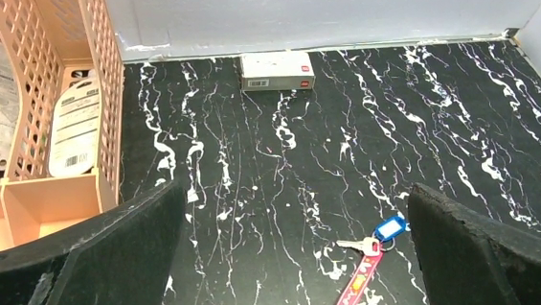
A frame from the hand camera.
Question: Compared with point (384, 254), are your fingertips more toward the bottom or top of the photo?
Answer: Top

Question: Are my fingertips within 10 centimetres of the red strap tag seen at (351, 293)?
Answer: Nope

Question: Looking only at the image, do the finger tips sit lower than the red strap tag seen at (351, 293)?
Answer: Nope

